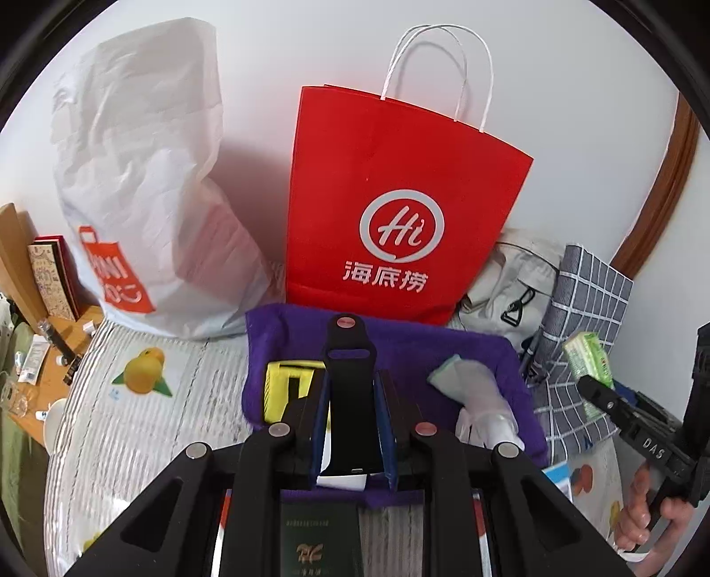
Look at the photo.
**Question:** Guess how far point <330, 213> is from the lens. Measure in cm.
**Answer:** 25

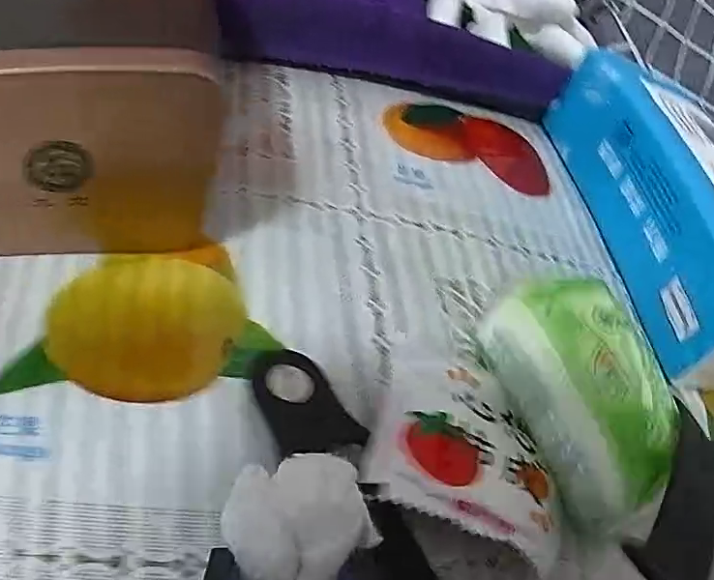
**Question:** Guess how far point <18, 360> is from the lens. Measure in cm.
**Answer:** 13

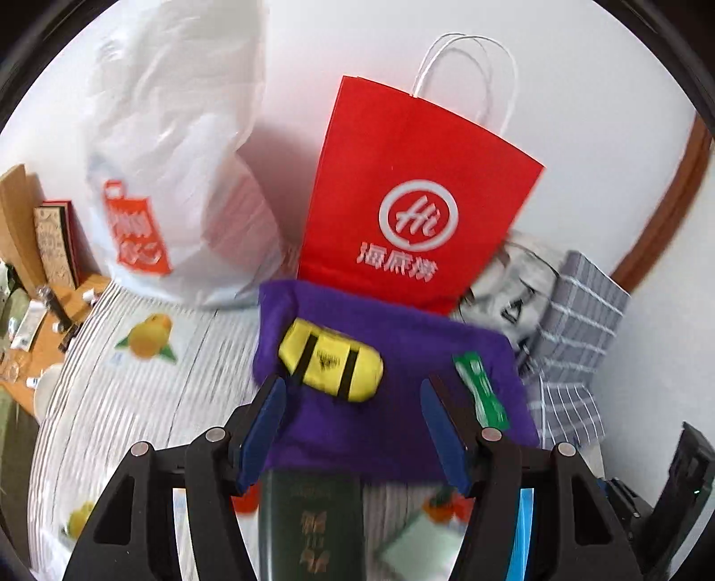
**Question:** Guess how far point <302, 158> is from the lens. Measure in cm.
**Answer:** 33

